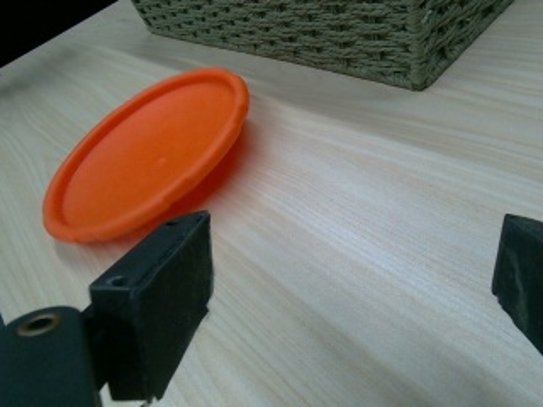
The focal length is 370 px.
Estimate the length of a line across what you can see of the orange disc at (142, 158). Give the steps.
Real size ≈ 14.8 cm
Endpoints: (51, 235), (238, 78)
Size in the image = √((238 − 51)² + (235 − 78)²) = 244 px
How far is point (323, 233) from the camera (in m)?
0.177
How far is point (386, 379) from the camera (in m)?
0.128
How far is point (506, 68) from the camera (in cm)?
21.8
